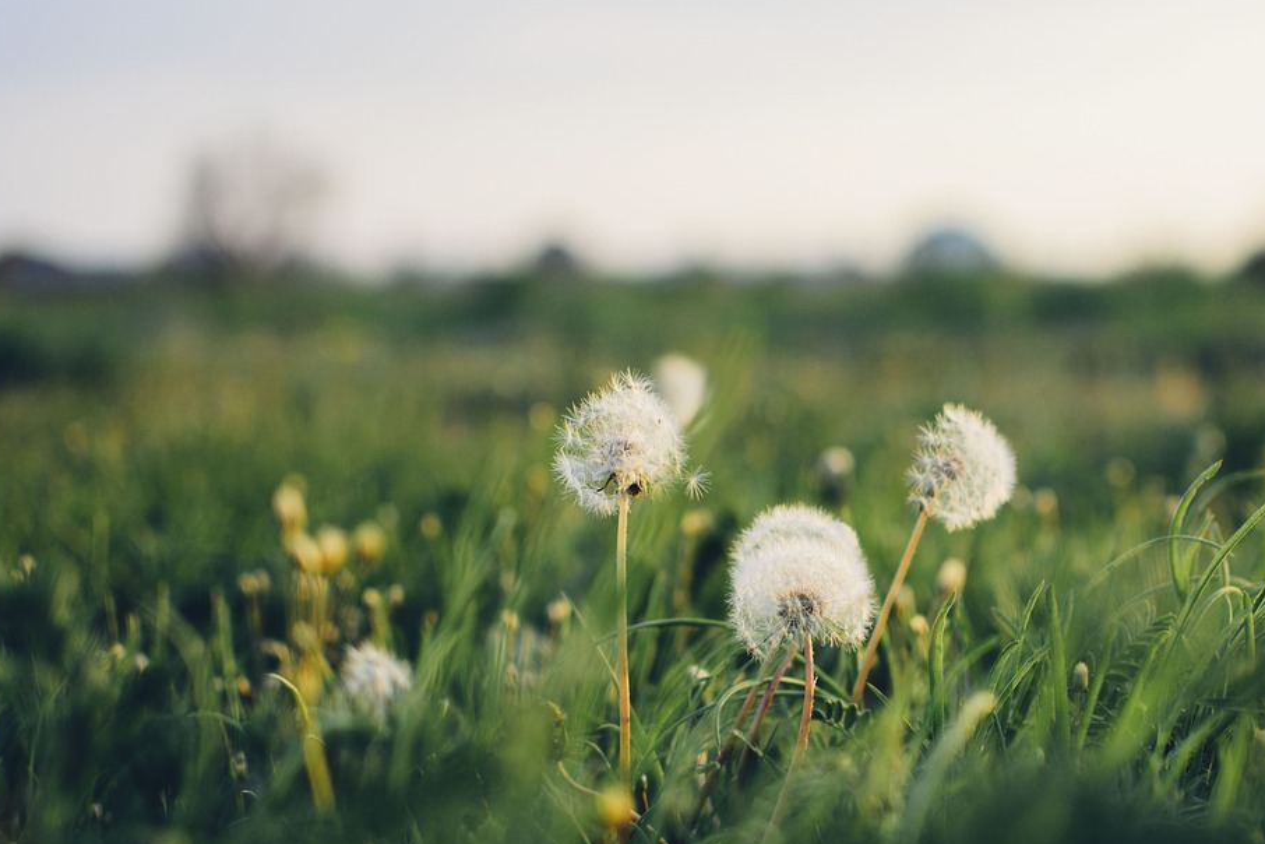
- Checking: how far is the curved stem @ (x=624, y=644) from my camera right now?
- Around 367 mm
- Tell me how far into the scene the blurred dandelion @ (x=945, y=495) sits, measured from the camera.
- Around 433 mm
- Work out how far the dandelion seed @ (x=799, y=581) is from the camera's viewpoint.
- Around 385 mm
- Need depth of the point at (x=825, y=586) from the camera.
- Around 386 mm
